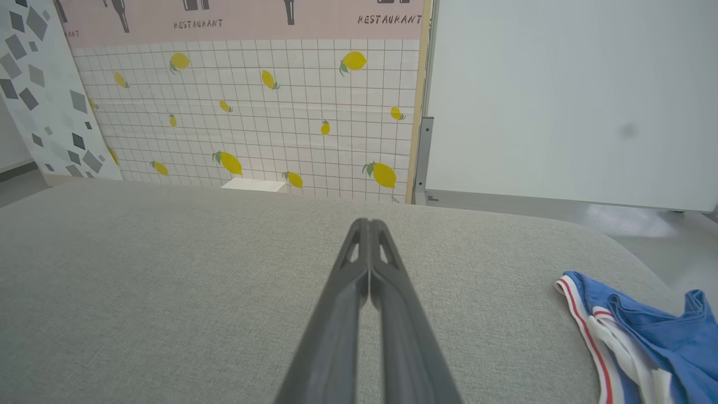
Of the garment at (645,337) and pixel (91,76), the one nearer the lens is the garment at (645,337).
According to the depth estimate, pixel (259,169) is 107.3 cm from the camera.
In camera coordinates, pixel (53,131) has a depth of 119.9 cm.
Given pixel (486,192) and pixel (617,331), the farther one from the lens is pixel (486,192).
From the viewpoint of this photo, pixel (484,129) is 100.6 cm away.
